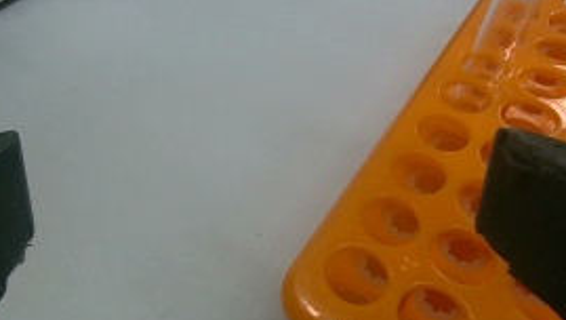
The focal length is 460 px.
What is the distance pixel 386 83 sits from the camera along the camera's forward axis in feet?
0.889

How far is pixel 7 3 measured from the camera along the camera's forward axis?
0.339 m

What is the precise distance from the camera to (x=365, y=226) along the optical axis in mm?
152

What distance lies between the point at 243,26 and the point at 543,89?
185mm

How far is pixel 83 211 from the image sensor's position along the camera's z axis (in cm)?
21.2

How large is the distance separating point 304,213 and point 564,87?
115 millimetres

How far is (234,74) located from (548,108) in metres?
0.161

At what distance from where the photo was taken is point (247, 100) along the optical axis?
263mm

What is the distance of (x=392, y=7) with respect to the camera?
1.053 ft

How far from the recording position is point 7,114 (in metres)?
0.256

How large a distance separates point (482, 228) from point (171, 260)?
0.141 metres

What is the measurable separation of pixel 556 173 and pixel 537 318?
77 millimetres

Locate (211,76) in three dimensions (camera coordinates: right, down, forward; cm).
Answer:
(-4.4, -5.1, 27.6)

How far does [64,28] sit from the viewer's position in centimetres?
31.4

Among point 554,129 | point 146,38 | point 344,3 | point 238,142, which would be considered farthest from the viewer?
point 344,3

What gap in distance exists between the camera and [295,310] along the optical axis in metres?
0.134

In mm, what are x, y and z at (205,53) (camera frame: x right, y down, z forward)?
(-51, -69, 292)

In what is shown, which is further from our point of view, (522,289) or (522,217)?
(522,289)

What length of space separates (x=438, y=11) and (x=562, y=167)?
10.60 inches

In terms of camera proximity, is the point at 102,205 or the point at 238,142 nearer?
the point at 102,205

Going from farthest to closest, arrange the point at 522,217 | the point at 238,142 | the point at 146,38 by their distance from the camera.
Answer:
the point at 146,38
the point at 238,142
the point at 522,217

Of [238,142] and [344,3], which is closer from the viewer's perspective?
[238,142]

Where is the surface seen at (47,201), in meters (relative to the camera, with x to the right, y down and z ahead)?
(-0.118, 0.021, 0.216)
